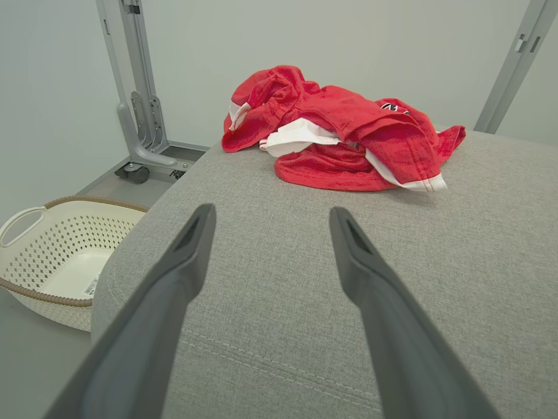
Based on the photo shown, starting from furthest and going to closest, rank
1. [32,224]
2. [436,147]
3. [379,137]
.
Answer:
[32,224]
[436,147]
[379,137]

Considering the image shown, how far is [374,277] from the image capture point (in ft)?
0.25

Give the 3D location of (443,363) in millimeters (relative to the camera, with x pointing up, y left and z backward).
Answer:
(-31, -33, -59)

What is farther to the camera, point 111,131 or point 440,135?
point 111,131

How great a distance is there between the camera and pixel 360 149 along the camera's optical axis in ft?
1.03

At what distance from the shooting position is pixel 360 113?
30.6 centimetres

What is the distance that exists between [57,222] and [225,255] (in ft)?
1.81

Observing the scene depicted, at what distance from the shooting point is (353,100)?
364 millimetres

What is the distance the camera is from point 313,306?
221mm

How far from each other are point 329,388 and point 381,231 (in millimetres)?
140

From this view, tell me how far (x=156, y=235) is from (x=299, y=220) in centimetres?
14.2

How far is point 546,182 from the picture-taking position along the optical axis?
34.4 cm

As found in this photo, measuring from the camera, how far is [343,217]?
0.10m

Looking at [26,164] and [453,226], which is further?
[26,164]

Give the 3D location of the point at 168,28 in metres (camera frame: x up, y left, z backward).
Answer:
(0.520, 0.314, -0.768)

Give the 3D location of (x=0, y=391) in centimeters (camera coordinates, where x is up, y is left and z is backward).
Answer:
(-30.1, 45.6, -41.8)

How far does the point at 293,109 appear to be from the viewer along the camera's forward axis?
0.37 m

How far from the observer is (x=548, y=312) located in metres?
0.22

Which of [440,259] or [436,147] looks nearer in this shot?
[440,259]

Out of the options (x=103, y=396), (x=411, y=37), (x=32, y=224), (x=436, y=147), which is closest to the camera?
(x=103, y=396)

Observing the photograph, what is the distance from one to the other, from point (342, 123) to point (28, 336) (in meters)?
0.66

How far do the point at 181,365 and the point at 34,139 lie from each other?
0.66 m

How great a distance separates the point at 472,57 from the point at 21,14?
0.98 meters
